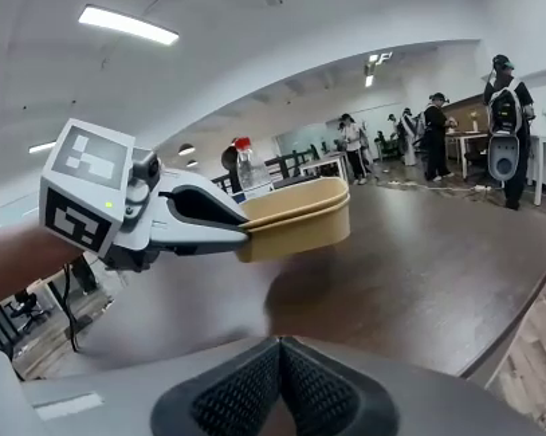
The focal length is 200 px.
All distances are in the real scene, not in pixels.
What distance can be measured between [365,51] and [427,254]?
10.662 feet

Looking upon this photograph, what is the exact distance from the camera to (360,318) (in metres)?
0.179

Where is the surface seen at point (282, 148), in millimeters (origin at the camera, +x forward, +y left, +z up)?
(4891, -224, 1724)

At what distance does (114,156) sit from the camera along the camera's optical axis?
13.7 centimetres

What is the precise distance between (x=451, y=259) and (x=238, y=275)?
331mm

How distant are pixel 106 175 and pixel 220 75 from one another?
3600mm

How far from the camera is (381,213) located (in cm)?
42.1

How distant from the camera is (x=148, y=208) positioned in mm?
166

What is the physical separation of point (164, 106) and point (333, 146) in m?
3.677

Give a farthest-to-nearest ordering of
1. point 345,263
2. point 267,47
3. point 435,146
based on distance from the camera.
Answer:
point 435,146 → point 267,47 → point 345,263

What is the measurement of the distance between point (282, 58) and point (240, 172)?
3085 millimetres

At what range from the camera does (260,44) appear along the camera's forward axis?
8.336 feet

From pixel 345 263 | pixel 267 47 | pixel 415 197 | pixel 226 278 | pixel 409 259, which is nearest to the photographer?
pixel 409 259

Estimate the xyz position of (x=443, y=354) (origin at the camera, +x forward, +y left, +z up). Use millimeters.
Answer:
(108, -133, -105)

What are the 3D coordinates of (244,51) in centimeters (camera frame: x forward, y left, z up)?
(263.0, 44.1, 253.3)

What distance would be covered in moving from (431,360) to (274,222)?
0.192 metres

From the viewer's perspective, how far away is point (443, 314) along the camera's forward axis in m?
0.142

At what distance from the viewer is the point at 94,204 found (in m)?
0.113

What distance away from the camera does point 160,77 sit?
2962 millimetres

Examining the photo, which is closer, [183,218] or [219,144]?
[183,218]

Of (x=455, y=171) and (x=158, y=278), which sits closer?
(x=158, y=278)

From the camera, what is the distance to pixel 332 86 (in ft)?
14.546

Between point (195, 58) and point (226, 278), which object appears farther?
point (195, 58)
